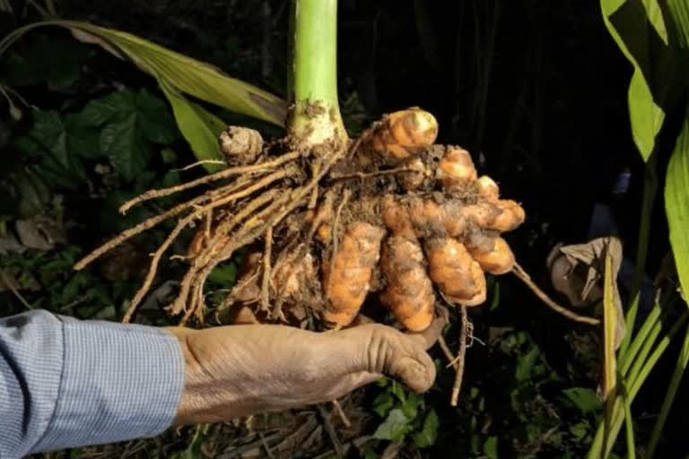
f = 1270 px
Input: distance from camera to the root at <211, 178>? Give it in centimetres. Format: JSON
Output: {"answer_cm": 83.1}
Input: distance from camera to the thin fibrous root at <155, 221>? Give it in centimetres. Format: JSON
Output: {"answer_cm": 80.8}
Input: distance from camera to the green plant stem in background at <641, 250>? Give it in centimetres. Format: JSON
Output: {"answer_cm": 93.1}
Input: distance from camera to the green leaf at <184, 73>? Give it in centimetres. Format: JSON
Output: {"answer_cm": 95.1}
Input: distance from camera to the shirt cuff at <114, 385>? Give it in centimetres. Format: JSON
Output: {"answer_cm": 76.2}
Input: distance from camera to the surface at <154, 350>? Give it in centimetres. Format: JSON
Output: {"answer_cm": 77.4}
